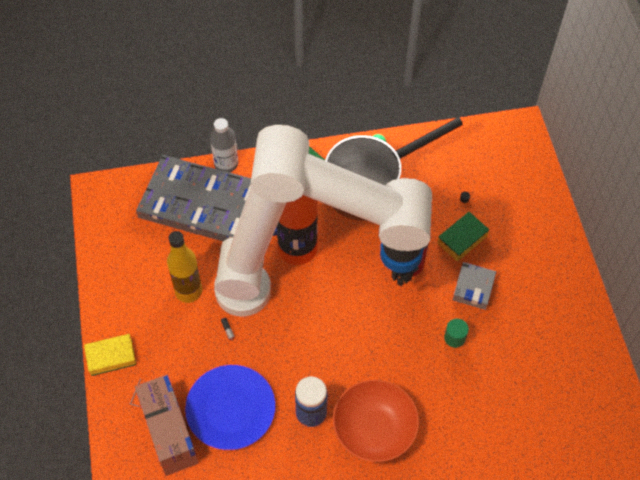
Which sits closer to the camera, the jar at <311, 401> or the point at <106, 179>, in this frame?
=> jar at <311, 401>
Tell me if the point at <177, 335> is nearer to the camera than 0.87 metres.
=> no
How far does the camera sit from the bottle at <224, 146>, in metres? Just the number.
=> 2.25
